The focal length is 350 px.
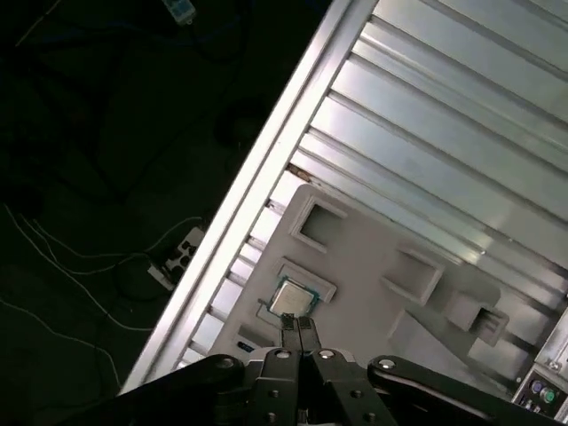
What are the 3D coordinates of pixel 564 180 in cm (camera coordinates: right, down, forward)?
(26.6, -3.7, 32.7)

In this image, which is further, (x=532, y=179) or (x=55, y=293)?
(x=55, y=293)

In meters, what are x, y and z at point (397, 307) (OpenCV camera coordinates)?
(0.109, 0.083, 0.332)

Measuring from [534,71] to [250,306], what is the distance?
13.64 inches

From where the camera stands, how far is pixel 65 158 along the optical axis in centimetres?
119.2

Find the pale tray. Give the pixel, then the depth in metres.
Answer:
(373,293), 0.331 metres

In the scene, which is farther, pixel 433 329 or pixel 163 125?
pixel 163 125

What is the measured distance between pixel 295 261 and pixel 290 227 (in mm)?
32

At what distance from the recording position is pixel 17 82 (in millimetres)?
1178

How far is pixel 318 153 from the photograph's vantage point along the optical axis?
335 mm

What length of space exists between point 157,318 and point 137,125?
65.7 centimetres

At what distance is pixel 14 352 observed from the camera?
1238 mm

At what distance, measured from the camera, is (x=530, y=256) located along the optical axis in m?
0.33

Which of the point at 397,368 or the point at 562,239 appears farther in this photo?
the point at 562,239

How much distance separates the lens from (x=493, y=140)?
0.33 m

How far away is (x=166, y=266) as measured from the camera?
117.5 cm

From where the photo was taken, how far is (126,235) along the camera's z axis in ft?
3.92

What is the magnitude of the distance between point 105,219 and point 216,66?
64.2 cm
